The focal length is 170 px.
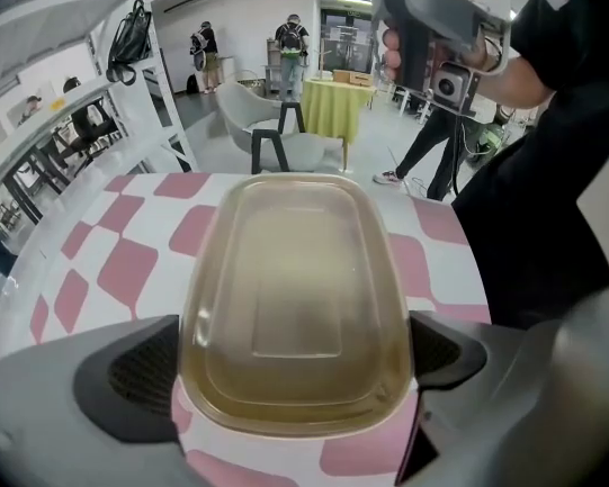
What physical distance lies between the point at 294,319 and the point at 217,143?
8.393 ft

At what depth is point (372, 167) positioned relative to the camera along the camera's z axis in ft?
5.44

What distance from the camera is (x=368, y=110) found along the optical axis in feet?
9.01

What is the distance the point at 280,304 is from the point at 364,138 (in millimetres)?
2516

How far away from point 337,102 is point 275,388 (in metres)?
1.52

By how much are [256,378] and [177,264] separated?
0.13m

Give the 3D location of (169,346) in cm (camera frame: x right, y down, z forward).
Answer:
(-6.5, 5.1, 6.2)

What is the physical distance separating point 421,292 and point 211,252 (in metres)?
0.18

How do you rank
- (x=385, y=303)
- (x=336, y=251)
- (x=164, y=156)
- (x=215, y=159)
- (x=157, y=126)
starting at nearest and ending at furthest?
(x=385, y=303)
(x=336, y=251)
(x=157, y=126)
(x=164, y=156)
(x=215, y=159)

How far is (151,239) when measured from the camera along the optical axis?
0.15m

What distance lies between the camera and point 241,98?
2.371 feet

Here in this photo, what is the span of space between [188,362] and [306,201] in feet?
0.44

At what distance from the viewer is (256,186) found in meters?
0.14

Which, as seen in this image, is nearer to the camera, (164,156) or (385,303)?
(385,303)

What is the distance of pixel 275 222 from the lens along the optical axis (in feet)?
0.43

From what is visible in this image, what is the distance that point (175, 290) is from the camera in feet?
0.42

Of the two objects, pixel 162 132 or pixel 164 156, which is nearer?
pixel 162 132

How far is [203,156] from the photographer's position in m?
1.75

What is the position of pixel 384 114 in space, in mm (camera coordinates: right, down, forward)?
(1654, -2617, 2734)

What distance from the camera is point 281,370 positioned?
89 millimetres

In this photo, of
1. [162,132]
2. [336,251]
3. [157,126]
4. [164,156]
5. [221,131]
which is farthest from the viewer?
[221,131]

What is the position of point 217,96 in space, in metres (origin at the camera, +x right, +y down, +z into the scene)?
(-0.413, -0.705, 0.589)

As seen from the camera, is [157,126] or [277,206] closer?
[277,206]
